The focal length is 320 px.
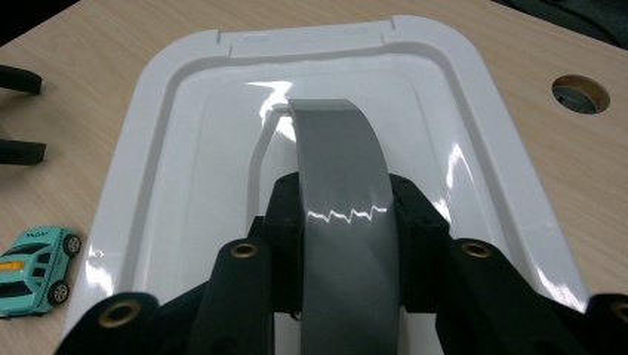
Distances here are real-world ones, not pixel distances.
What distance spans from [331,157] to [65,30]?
1.506ft

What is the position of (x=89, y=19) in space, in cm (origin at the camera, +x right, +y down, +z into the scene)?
(-27.7, -19.5, 39.5)

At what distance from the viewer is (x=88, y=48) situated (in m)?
0.372

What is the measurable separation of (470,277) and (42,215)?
13.31 inches

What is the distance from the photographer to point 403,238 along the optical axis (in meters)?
0.078

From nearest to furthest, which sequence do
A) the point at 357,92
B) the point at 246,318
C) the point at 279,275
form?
1. the point at 246,318
2. the point at 279,275
3. the point at 357,92

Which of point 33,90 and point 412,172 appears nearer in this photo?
point 412,172

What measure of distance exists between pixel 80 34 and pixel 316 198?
44.7cm

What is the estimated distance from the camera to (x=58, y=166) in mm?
297

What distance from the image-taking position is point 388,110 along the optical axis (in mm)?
203

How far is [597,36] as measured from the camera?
1.213 metres

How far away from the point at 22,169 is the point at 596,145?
51.8 cm

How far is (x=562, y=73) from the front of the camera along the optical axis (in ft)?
1.045

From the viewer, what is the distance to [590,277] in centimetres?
22.8

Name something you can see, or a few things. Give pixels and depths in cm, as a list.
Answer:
- car [36,271]: 22.7 cm
- grey arched handle [341,184]: 8.8 cm

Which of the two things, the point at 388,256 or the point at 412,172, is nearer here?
the point at 388,256

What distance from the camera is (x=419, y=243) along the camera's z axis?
7.5 cm

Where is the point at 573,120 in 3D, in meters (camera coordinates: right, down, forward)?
(0.238, -0.052, 0.291)
